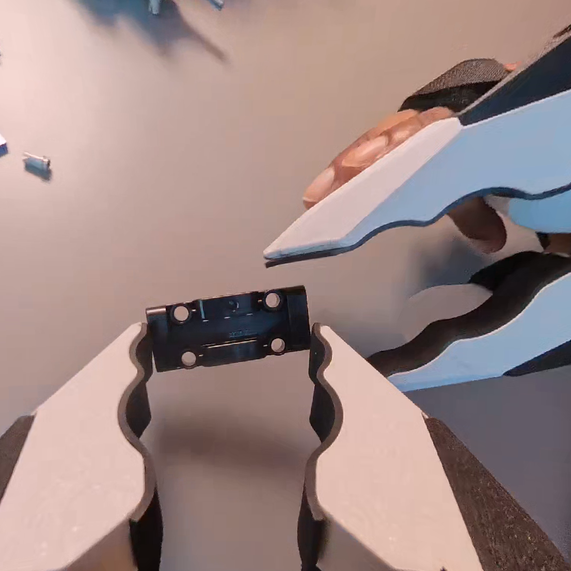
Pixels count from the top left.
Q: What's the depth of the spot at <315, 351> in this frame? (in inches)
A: About 5.0 inches from the camera.
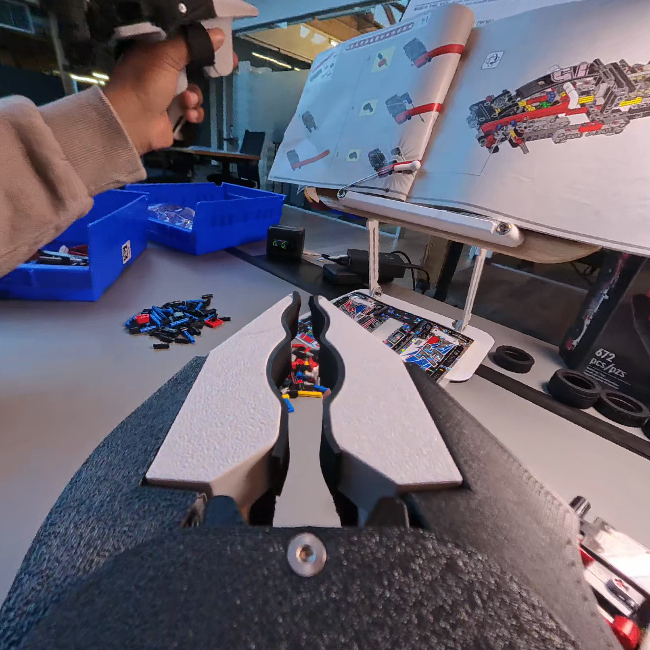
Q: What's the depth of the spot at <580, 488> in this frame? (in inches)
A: About 10.4 inches from the camera.
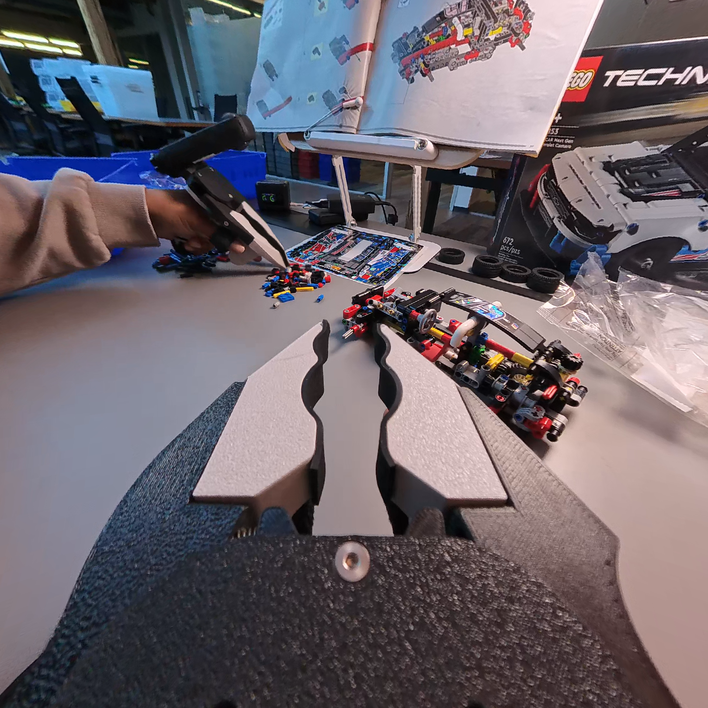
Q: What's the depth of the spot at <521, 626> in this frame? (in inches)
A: About 1.7 inches from the camera.
